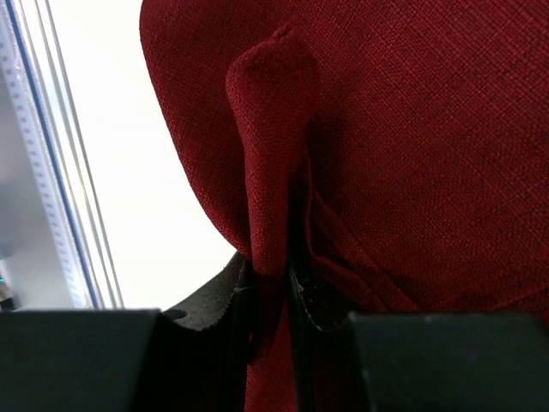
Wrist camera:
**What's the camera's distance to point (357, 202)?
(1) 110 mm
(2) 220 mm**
1

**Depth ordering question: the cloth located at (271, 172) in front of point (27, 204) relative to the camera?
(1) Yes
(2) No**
1

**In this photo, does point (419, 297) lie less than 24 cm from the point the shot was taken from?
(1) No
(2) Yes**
2

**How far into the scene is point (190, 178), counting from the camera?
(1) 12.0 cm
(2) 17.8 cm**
1

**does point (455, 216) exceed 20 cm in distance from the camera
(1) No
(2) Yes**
1

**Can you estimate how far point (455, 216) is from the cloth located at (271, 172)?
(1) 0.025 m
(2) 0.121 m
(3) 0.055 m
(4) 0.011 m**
3

